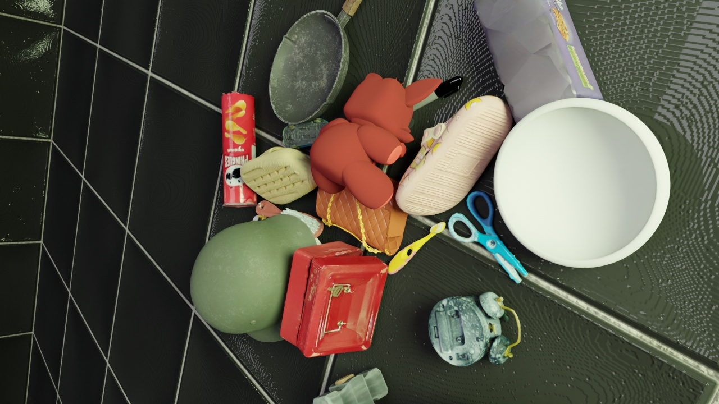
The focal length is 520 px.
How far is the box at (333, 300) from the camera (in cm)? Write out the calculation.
Opposite edges: (333, 241), (333, 354)
Actual span ≈ 18.0 cm
Span in the image = 354 - 241 = 113 px
Distance = focal length · actual span / span in the image = 520 · 18.0 / 113 = 82.8 cm
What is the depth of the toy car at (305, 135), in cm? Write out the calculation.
Opposite edges: (282, 133), (328, 122)
Actual span ≈ 8.6 cm
Span in the image = √((328 - 282)² + (133 - 122)²) = 47 px
Distance = focal length · actual span / span in the image = 520 · 8.6 / 47 = 95.1 cm
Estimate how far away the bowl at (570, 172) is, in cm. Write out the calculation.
Opposite edges: (492, 182), (670, 182)
Actual span ≈ 19.1 cm
Span in the image = 670 - 492 = 178 px
Distance = focal length · actual span / span in the image = 520 · 19.1 / 178 = 55.8 cm
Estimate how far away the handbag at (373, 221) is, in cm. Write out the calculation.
Opposite edges: (317, 214), (407, 214)
Actual span ≈ 14.4 cm
Span in the image = 407 - 317 = 90 px
Distance = focal length · actual span / span in the image = 520 · 14.4 / 90 = 83.2 cm
